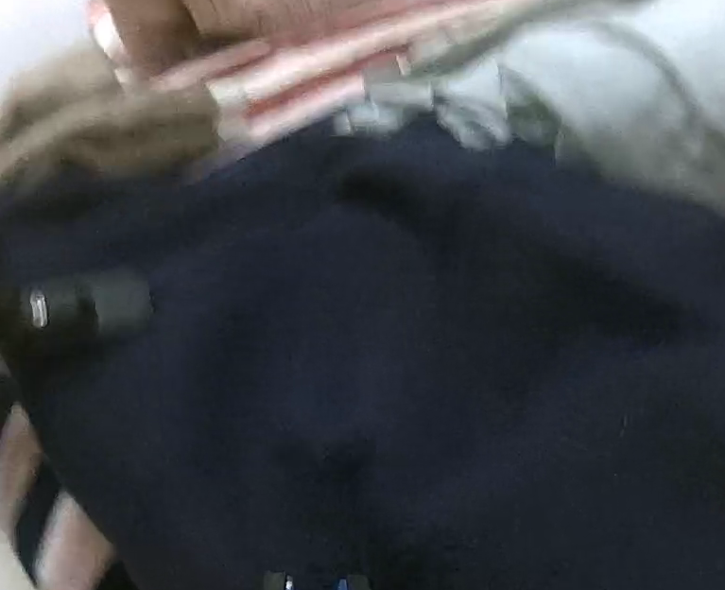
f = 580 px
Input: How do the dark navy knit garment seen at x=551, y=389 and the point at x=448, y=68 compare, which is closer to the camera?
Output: the dark navy knit garment seen at x=551, y=389
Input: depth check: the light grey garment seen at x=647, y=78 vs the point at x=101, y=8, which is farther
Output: the point at x=101, y=8
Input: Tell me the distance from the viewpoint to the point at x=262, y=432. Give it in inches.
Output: approx. 6.0 inches
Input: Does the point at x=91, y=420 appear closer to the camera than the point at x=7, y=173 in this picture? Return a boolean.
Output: true
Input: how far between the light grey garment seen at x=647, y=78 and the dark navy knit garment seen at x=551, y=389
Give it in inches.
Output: approx. 7.6 inches
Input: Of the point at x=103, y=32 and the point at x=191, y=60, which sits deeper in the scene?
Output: the point at x=103, y=32
